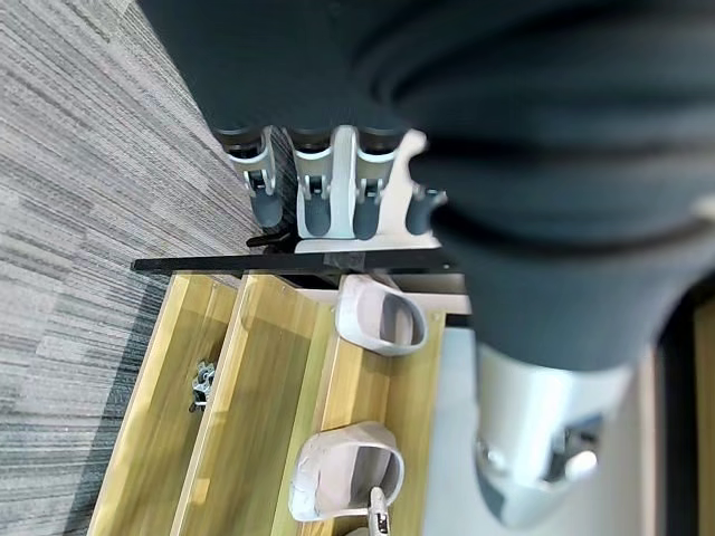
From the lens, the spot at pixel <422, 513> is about 20.1 in away.
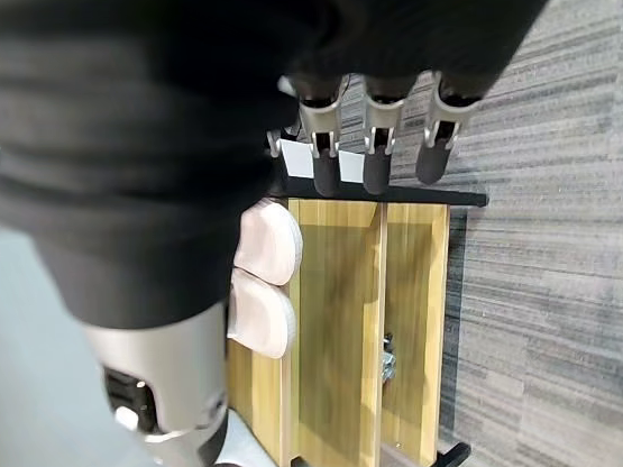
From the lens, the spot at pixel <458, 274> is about 28.6 in away.
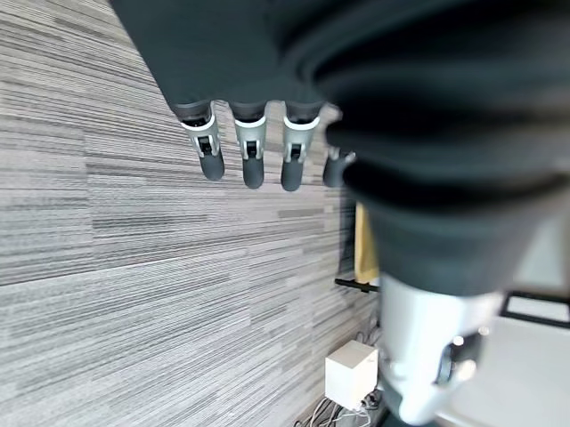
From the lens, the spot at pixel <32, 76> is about 18.7 in away.
